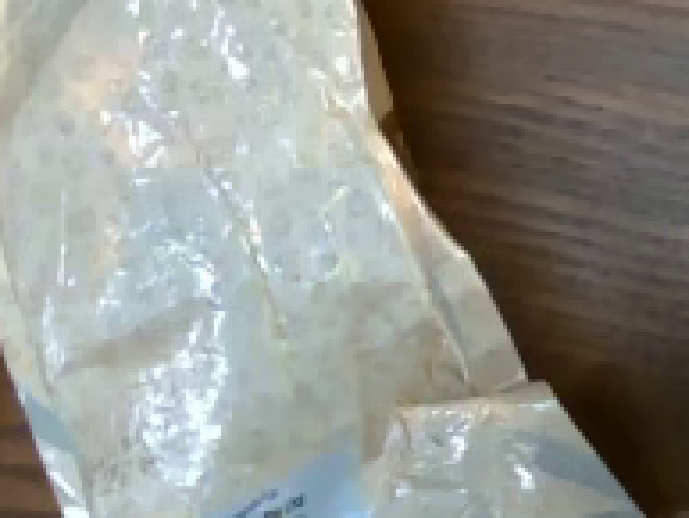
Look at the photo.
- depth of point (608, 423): 24.2 cm
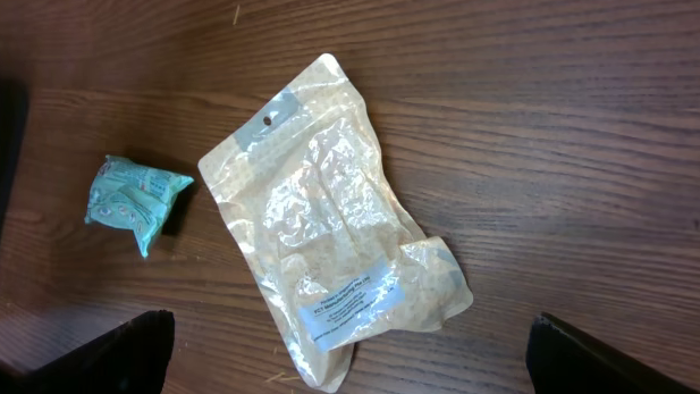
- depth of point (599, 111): 23.4 cm
